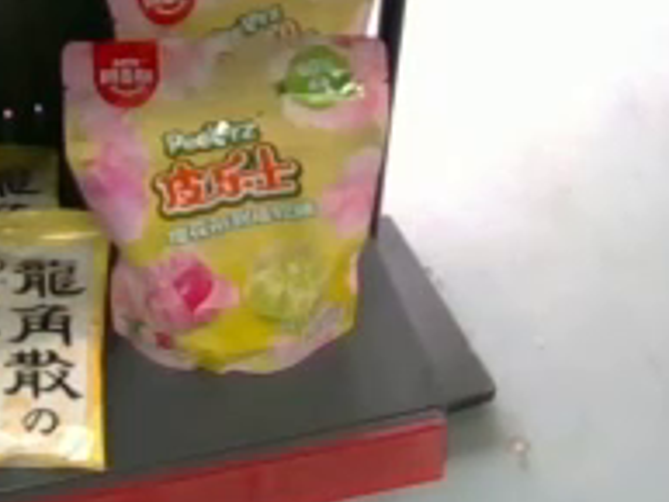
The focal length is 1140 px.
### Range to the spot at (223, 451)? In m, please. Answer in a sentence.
In this image, the depth of the spot at (223, 451) is roughly 0.669 m.

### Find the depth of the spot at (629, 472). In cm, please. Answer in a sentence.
The camera is separated from the spot at (629, 472) by 133.2 cm.

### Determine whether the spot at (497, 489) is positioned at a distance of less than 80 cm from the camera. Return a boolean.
false

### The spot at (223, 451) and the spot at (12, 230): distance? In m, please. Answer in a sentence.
The direct distance between the spot at (223, 451) and the spot at (12, 230) works out to 0.210 m.

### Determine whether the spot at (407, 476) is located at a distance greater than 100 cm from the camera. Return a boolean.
false

